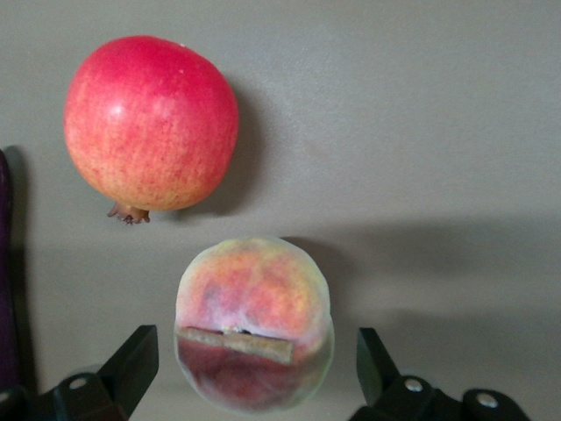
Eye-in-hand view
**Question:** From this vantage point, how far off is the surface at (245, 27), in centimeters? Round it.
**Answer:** 19 cm

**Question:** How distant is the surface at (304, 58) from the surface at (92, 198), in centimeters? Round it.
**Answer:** 16 cm

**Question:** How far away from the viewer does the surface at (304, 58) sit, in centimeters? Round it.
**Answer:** 19 cm

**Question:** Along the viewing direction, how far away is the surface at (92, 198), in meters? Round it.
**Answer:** 0.22 m

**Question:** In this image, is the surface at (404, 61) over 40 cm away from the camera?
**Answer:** nope

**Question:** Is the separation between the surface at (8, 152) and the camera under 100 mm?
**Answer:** nope

